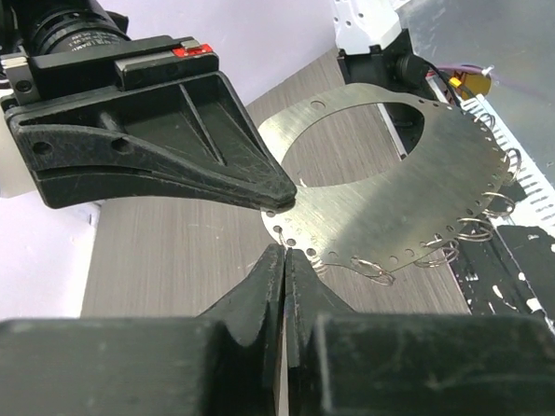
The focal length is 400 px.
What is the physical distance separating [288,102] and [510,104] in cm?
39.6

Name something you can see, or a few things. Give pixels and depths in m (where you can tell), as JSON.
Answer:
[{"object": "black cylindrical motor housing", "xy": [66, 31], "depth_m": 0.208}, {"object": "small red strip", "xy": [189, 52], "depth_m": 0.199}, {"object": "keyring", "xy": [478, 237]}]

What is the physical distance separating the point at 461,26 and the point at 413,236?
1.852 ft

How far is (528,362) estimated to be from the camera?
0.032 metres

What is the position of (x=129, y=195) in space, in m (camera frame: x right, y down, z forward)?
(-0.073, -0.006, 0.200)

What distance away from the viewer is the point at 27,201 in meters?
0.903

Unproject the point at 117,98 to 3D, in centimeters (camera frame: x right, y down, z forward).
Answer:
(-7.2, -4.9, 18.2)

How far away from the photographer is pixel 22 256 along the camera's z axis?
2.751 feet

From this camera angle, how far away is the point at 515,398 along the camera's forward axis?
30 mm

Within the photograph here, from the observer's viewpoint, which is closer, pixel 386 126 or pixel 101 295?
pixel 386 126

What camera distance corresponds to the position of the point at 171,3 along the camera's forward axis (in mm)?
708

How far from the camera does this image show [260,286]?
10.2 cm

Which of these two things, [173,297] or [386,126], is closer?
[386,126]

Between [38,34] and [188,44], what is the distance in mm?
81

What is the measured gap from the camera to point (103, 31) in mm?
214

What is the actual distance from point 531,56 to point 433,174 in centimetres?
44.2

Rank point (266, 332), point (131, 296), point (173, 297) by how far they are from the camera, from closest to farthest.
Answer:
1. point (266, 332)
2. point (173, 297)
3. point (131, 296)

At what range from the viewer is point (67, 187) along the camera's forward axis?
191mm
